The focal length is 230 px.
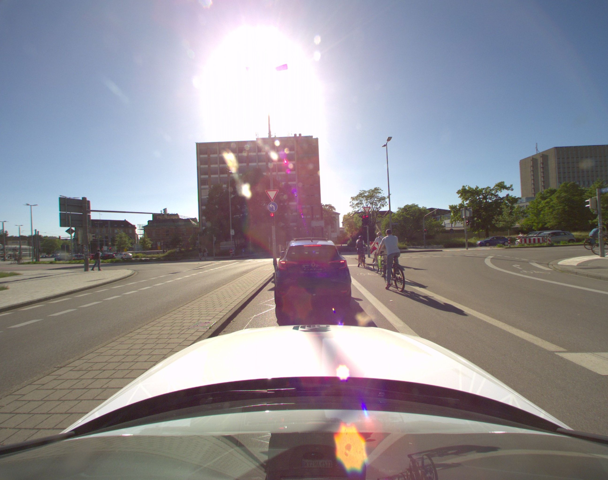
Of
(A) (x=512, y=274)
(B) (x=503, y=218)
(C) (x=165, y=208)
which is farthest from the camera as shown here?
(B) (x=503, y=218)

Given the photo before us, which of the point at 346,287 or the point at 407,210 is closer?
the point at 346,287

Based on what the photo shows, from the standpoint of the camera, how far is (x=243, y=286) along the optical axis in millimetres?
7161

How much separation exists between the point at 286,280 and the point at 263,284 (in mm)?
2645

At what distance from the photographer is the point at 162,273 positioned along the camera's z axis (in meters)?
13.6

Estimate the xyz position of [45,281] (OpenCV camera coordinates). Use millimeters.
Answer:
(-15263, 2434, 13201)

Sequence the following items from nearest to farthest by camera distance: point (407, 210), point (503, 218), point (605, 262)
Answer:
point (605, 262) < point (503, 218) < point (407, 210)

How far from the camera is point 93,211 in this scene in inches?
778

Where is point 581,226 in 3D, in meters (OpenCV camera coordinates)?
(55.68, -2.33, 46.29)

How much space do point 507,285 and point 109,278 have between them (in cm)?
1790

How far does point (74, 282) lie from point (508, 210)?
50.5 metres

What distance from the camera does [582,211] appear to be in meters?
44.2

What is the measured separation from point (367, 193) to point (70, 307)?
223 feet

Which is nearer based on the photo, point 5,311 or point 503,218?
point 5,311

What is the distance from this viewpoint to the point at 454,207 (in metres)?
47.5

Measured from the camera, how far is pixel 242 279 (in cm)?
860

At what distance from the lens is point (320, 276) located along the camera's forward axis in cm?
498

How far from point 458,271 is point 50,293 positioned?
1625cm

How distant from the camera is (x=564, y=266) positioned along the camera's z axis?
384 inches

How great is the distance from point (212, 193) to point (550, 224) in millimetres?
72659

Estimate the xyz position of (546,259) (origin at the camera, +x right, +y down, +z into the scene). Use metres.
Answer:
(12.93, 1.12, 12.36)

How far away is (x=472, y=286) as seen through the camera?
22.8 ft

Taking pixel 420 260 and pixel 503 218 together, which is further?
pixel 503 218
